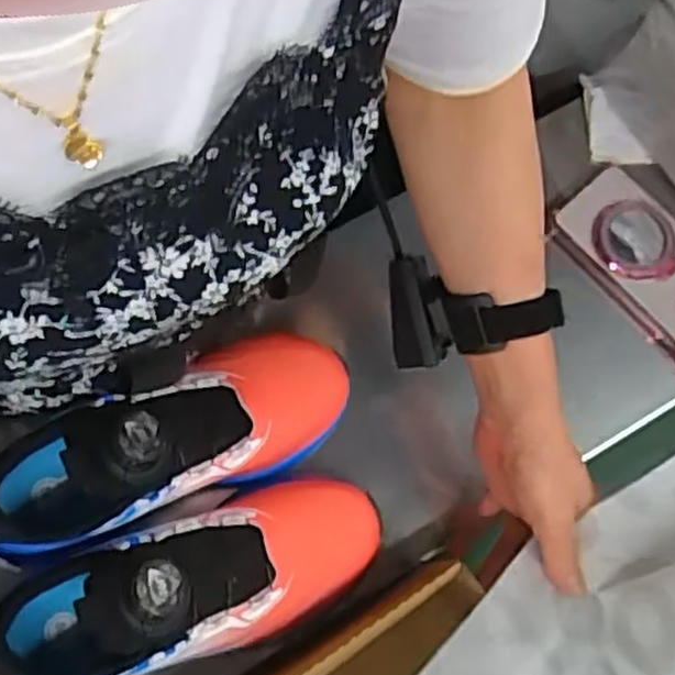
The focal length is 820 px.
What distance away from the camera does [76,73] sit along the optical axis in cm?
20.9

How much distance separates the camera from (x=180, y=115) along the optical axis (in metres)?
0.247

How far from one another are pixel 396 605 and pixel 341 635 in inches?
1.41

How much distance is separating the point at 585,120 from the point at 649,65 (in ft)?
0.219

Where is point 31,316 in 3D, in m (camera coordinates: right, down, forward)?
(-0.112, -0.008, 0.290)

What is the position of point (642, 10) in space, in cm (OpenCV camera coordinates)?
(21.3, -23.0, 60.9)

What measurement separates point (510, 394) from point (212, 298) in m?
0.217

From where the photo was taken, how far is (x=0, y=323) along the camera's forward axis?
0.286 m

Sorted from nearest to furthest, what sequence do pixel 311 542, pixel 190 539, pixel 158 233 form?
pixel 158 233
pixel 190 539
pixel 311 542

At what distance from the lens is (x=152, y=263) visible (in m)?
0.298

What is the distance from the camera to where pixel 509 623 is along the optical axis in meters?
0.471

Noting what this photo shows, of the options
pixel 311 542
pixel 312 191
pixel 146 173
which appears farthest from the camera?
pixel 311 542

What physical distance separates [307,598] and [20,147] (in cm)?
35.2

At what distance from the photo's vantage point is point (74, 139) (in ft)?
0.750

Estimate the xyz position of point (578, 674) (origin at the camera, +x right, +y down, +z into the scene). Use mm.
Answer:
(134, 189, 476)

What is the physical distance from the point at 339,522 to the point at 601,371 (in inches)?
10.18

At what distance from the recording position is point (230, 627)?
18.37 inches

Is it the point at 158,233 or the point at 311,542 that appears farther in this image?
the point at 311,542

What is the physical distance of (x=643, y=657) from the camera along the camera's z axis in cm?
47.1

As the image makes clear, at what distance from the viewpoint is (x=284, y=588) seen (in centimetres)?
48.6

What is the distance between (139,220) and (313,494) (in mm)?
273

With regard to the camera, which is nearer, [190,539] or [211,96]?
[211,96]

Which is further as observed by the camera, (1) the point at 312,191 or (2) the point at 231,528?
(2) the point at 231,528
